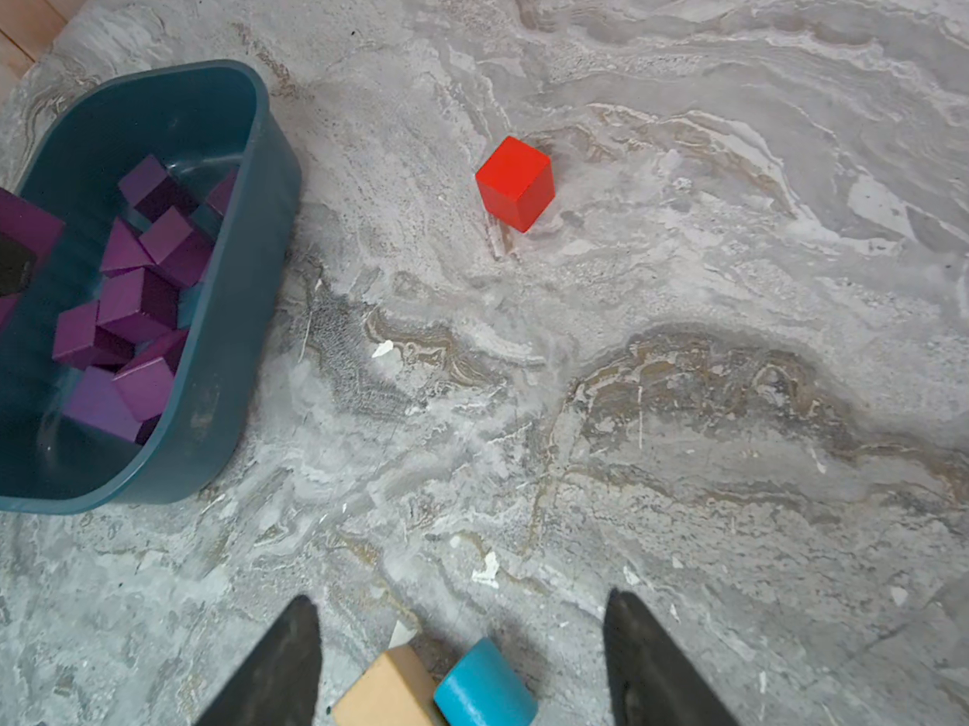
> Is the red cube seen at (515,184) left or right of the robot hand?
right
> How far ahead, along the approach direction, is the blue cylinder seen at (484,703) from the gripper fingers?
5.0 cm
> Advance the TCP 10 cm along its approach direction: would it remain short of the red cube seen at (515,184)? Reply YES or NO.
YES
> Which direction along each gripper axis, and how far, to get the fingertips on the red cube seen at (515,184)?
right: 2.2 cm; up: 2.9 cm; forward: 21.2 cm
